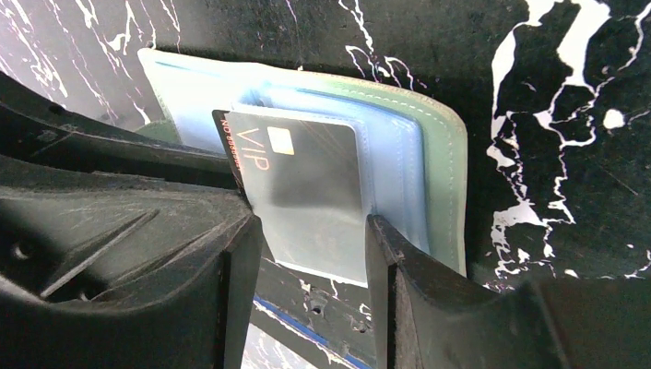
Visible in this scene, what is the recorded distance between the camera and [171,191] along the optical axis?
0.498ft

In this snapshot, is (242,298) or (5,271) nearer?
(242,298)

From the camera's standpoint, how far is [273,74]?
0.135 m

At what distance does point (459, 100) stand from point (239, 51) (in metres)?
0.084

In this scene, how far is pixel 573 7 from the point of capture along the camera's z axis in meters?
0.078

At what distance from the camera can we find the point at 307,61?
13.0 cm

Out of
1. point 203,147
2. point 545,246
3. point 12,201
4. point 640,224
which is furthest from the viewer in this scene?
point 203,147

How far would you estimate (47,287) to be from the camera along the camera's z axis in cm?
14.8

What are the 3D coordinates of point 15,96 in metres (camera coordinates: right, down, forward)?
(-0.120, -0.034, 0.155)

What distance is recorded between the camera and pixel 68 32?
0.225m

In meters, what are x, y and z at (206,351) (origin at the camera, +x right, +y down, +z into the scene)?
(-0.025, 0.034, 0.083)

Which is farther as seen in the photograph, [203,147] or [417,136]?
[203,147]

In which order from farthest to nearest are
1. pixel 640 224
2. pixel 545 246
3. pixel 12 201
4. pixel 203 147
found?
pixel 203 147 → pixel 12 201 → pixel 545 246 → pixel 640 224

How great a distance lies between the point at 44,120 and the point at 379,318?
145 millimetres

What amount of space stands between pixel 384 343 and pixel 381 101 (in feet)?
0.214

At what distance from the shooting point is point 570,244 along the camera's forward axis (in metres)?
0.112

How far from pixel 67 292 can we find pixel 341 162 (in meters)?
0.120

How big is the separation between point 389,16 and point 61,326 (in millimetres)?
95

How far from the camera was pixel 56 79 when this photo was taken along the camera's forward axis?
0.283m

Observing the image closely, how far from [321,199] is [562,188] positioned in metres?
0.080

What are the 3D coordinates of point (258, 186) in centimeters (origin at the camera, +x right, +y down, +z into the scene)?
(-2.6, 0.1, 15.8)

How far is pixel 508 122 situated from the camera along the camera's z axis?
0.332 ft
